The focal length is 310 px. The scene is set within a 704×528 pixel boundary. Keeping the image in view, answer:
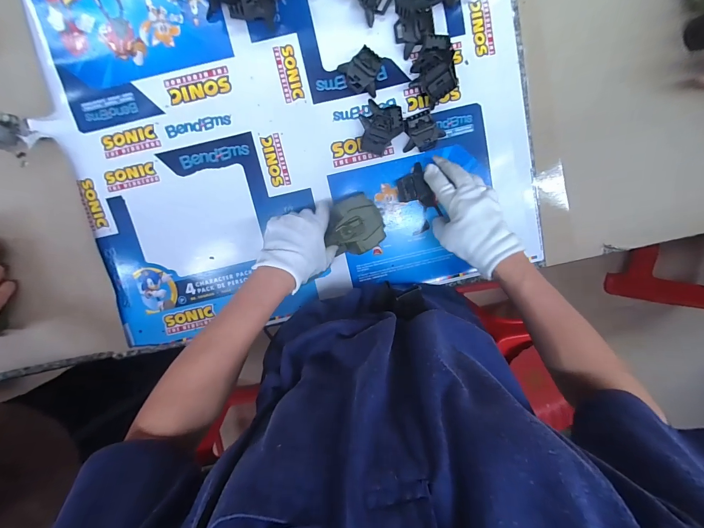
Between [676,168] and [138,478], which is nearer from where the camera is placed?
[138,478]

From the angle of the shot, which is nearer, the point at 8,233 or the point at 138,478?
the point at 138,478

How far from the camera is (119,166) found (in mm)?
484

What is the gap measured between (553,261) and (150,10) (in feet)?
2.386

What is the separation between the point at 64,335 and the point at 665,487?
0.785 m

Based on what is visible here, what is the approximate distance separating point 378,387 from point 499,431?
0.079m

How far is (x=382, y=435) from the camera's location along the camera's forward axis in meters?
0.186

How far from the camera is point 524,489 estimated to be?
0.509ft

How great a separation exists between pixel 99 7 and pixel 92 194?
265 mm

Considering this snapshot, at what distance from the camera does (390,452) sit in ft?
0.579

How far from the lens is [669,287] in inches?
41.14

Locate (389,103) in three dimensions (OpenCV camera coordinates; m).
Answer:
(0.058, -0.247, 0.482)

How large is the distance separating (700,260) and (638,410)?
1.451m

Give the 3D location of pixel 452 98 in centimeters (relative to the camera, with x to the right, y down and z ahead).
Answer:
(15.5, -25.5, 48.2)

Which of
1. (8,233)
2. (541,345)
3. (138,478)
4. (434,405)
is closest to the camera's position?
(434,405)

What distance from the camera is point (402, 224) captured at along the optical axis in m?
0.515

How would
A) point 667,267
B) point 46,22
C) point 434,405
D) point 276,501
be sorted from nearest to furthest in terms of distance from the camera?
1. point 276,501
2. point 434,405
3. point 46,22
4. point 667,267

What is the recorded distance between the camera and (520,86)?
47.9cm

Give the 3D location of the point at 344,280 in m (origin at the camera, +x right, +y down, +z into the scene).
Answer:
(-0.012, 0.027, 0.525)

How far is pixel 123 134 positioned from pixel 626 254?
160.2 centimetres

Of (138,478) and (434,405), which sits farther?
(138,478)

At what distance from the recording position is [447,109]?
1.590 ft

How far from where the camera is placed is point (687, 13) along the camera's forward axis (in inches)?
18.23
